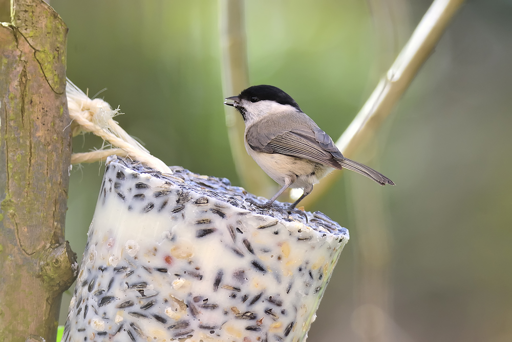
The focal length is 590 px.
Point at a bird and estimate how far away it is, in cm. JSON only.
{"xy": [290, 143], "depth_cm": 39.6}
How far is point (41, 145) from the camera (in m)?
0.281
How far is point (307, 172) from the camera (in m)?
0.386
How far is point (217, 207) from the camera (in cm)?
26.9
